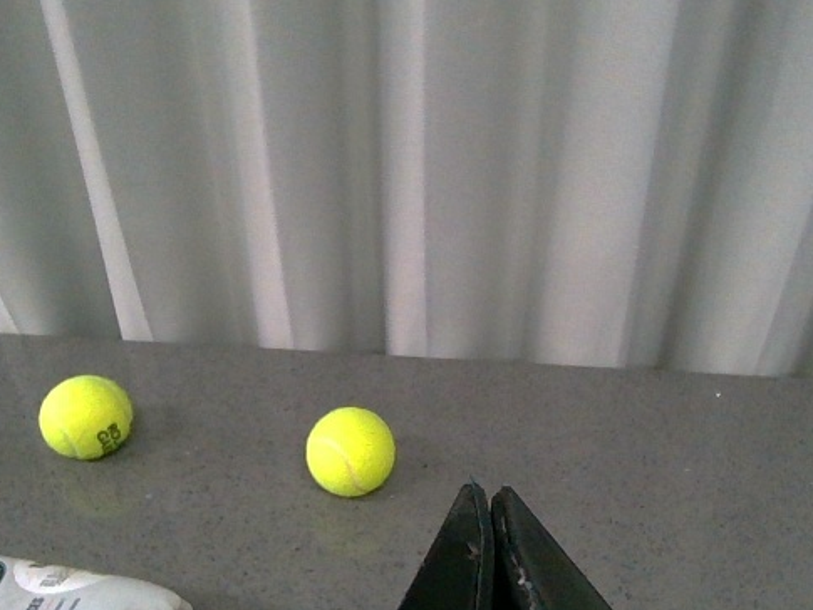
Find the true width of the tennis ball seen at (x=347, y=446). roughly 6.6 cm
